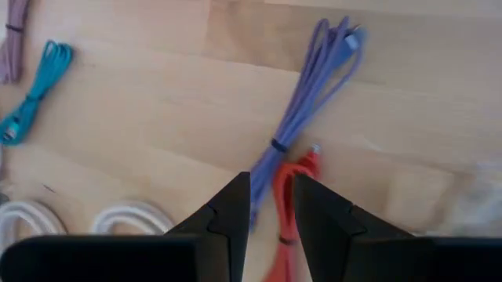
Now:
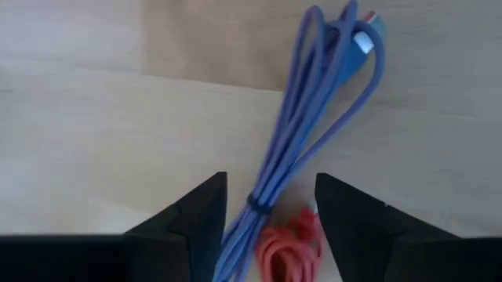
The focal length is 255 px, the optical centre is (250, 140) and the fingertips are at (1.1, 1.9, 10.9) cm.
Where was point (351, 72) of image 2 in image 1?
[342, 60]
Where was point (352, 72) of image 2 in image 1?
[343, 60]
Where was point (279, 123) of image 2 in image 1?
[295, 93]
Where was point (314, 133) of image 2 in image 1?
[316, 100]
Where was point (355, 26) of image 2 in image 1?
[347, 32]
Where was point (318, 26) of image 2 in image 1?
[325, 30]
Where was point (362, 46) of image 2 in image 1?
[350, 44]
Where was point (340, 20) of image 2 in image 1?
[338, 28]
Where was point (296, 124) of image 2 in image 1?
[306, 94]
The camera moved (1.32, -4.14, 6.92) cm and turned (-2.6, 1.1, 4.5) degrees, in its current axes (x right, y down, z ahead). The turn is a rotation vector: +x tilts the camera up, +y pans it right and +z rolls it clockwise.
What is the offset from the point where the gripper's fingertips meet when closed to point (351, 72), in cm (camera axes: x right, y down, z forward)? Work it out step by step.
Match in image 1: (342, 60)
Lens distortion: small
With the camera's turn undone = (342, 60) rotated by (2.6, -1.1, -4.5) degrees = (331, 41)
Disparity in y = 41 - 72 = -31 px
Pixels from centre = 41 - 140 = -99 px
Depth = (focal length * move down - pixels from centre * move ahead) / disparity = (255 * (-4.14) - (-99) * 6.92) / (-31) = (-1055.7 - (-685.08)) / (-31) = -370.62 / (-31) = 12.0 cm
Right of the camera = (x - centre x) * depth / focal length = (351 - 250) * 12.0 / 255 = 4.8 cm
Down from the camera = (y - centre y) * depth / focal length = (72 - 140) * 12.0 / 255 = -3.2 cm
From the fingertips = (right, down, depth) - fingertips = (4.8, -3.2, 12.0) - (1.1, 1.9, 10.9) = (3.7, -5.1, 1.1) cm
Is that point where the fingertips would close? no
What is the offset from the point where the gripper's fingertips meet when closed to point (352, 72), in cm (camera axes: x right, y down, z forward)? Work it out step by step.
Match in image 1: (343, 60)
Lens distortion: small
With the camera's turn undone = (343, 60) rotated by (2.6, -1.1, -4.5) degrees = (332, 41)
Disparity in y = 41 - 72 = -31 px
Pixels from centre = 41 - 140 = -99 px
Depth = (focal length * move down - pixels from centre * move ahead) / disparity = (255 * (-4.14) - (-99) * 6.92) / (-31) = (-1055.7 - (-685.08)) / (-31) = -370.62 / (-31) = 12.0 cm
Right of the camera = (x - centre x) * depth / focal length = (352 - 250) * 12.0 / 255 = 4.8 cm
Down from the camera = (y - centre y) * depth / focal length = (72 - 140) * 12.0 / 255 = -3.2 cm
From the fingertips = (right, down, depth) - fingertips = (4.8, -3.2, 12.0) - (1.1, 1.9, 10.9) = (3.7, -5.1, 1.1) cm
Is that point where the fingertips would close? no
